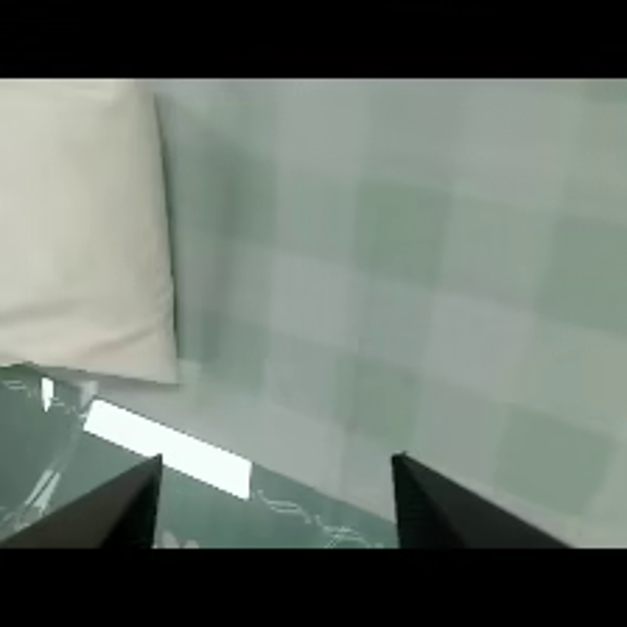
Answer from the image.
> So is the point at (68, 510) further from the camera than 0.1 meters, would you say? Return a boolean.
true
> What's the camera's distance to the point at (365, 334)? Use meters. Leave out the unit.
0.304
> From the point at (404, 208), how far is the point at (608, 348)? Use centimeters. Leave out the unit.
9.9
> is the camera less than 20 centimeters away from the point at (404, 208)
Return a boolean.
false
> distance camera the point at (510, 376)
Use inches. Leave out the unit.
10.8
